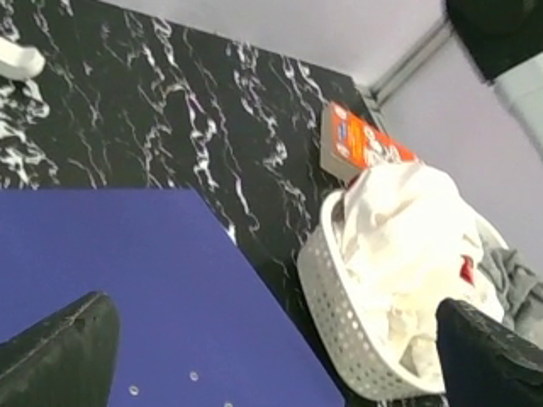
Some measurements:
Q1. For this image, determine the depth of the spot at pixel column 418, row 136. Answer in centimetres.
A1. ~113.3 cm

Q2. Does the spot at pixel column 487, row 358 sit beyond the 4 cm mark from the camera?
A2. yes

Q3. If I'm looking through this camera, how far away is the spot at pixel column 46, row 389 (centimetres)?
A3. ~10.5 cm

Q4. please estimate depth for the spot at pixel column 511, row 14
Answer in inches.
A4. ~13.0 in

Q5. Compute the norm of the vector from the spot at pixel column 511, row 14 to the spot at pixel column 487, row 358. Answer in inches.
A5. ~10.5 in

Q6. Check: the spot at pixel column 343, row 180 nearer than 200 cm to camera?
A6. yes

